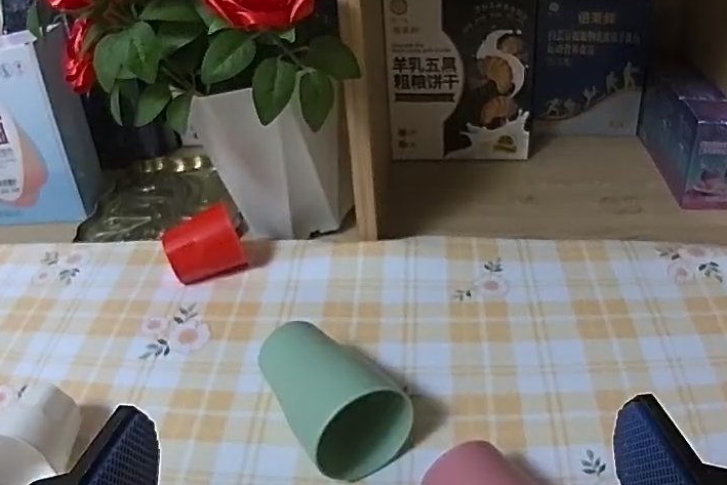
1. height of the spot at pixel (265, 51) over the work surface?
19.9 cm.
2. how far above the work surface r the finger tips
24.2 cm.
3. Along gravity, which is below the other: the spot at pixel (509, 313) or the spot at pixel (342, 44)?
The spot at pixel (509, 313).
